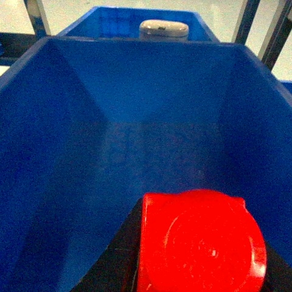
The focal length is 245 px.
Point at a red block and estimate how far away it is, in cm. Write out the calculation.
Location: (200, 244)
Edges: (140, 240), (263, 240)
Span in pixels = 263 - 140 = 123 px
True span ~ 3.4 cm
Depth = focal length * true span / span in pixels = 245 * 3.4 / 123 = 6.8 cm
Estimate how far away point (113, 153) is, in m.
0.452
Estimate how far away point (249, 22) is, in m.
0.786
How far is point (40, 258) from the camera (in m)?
0.304
